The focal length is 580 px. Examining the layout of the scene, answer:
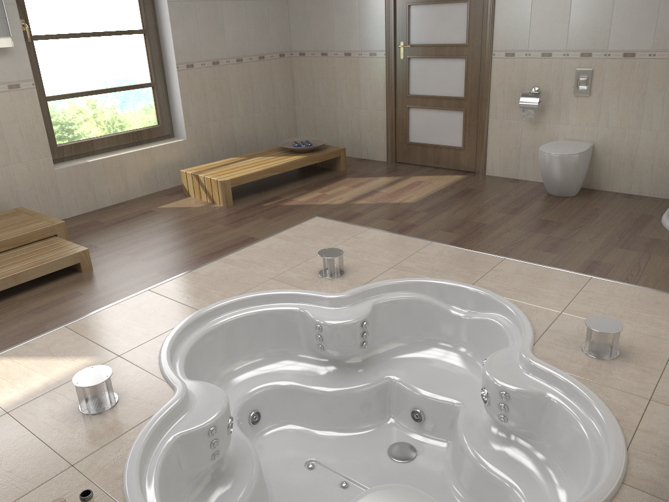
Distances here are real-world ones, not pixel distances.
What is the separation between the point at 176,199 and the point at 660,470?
4.11 metres

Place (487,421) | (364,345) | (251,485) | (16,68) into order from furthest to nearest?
(16,68), (364,345), (487,421), (251,485)

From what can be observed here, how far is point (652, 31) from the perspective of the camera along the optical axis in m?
4.10

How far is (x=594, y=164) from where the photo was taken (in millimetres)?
4636

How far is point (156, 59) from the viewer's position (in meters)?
5.14

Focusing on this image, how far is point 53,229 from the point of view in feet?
12.5

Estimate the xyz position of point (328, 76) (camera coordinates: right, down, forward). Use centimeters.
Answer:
(-6, -181, 600)

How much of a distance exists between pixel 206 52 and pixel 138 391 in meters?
3.83

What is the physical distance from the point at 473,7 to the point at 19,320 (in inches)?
162

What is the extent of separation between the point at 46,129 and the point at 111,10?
1131 mm

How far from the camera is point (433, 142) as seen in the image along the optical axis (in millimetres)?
5521

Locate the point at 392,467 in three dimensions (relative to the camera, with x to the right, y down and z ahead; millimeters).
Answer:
(280, 1050, 2809)

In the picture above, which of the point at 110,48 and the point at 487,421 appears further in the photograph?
the point at 110,48

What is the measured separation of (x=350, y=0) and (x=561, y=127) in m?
2.35

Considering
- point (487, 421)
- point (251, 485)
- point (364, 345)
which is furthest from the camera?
point (364, 345)

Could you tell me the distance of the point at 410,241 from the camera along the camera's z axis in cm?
382

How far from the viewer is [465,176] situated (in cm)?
525

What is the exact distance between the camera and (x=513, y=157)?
5.04 meters

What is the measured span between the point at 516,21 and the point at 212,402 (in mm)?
3888

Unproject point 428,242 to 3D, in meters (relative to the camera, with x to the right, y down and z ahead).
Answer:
(0.62, -0.06, 3.79)

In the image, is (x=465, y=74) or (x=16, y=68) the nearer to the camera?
(x=16, y=68)

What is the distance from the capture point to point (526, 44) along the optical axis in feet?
15.3

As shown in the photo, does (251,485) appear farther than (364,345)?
No
